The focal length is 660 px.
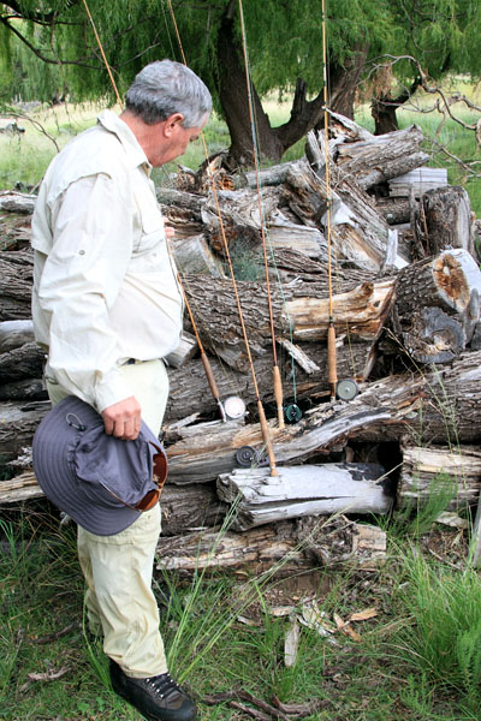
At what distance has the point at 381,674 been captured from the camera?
2781 millimetres

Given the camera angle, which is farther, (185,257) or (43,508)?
(185,257)

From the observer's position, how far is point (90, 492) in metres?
2.26

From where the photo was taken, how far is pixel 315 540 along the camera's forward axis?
3371 millimetres

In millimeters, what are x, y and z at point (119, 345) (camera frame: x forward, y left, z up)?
(2387, 435, 54)

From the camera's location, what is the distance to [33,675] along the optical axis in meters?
2.78

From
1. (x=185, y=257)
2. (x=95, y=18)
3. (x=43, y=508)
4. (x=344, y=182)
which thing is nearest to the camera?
(x=43, y=508)

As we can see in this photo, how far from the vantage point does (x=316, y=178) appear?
5949mm

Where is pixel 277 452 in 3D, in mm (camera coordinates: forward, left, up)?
(3646, -202, -506)

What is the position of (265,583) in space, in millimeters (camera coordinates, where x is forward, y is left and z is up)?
(3371, -125, -1133)

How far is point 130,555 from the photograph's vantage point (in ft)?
8.32

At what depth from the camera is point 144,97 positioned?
235 centimetres

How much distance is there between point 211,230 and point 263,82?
21.3 ft

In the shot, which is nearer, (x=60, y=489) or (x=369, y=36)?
(x=60, y=489)

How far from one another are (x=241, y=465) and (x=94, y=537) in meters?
1.22

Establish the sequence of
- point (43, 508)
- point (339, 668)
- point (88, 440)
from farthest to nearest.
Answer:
point (43, 508), point (339, 668), point (88, 440)

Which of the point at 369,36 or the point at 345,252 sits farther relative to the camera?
the point at 369,36

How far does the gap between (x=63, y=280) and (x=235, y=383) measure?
2.04 metres

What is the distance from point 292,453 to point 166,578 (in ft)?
3.15

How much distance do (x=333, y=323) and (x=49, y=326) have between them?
2.09 m

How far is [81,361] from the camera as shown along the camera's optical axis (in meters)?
2.15

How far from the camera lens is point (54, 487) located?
229 centimetres

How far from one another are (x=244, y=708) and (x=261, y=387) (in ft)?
6.15
